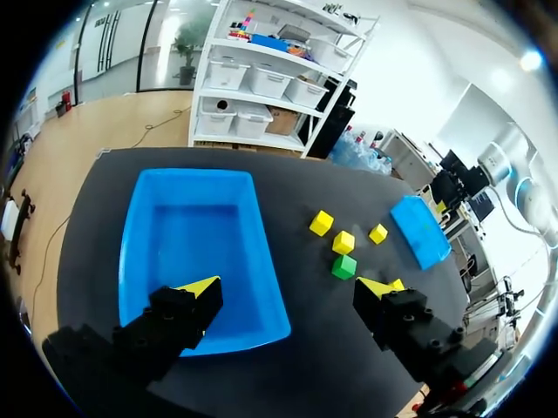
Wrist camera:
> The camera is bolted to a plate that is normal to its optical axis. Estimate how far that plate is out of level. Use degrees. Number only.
44
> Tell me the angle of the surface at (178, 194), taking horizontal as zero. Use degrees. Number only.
86
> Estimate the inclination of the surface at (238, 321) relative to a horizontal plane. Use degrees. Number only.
2
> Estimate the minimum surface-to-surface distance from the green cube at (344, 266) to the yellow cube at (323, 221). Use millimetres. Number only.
54
